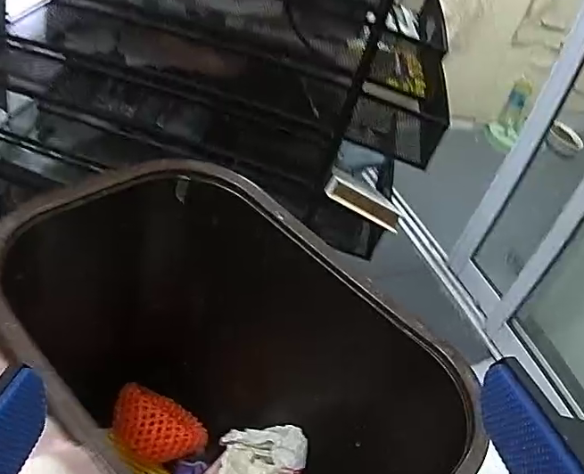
Question: Looking at this photo, what's the depth of the spot at pixel (x=300, y=188), in millimeters? A rough figure will do. Just the number.
Answer: 626

Question: The glossy brown bin seen at (x=449, y=371) is how far from the spot at pixel (x=231, y=166), in millimeters? A rough figure will do. Just the number.
Answer: 387

Question: For this image, is the glossy brown bin seen at (x=449, y=371) less than 100 mm away from the camera? Yes or no?
Answer: no

